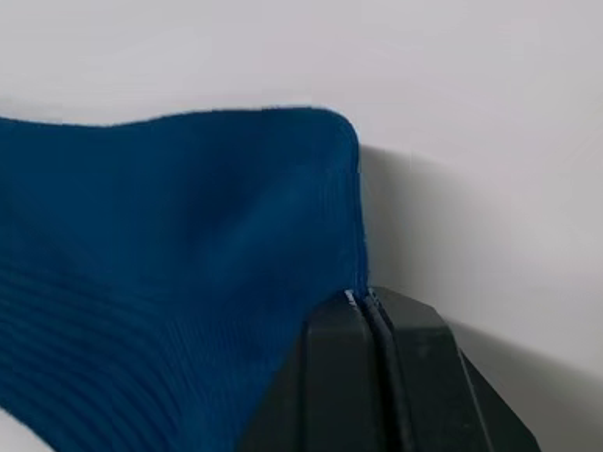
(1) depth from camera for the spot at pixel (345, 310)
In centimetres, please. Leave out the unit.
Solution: 8.3
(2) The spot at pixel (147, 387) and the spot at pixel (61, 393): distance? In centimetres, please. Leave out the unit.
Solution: 2.3
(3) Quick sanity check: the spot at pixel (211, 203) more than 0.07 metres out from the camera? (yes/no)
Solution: yes
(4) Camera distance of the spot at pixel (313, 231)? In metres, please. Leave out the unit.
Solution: 0.116
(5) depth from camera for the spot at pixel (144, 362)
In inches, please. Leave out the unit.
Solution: 4.8
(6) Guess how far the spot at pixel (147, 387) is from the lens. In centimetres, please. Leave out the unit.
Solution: 11.9
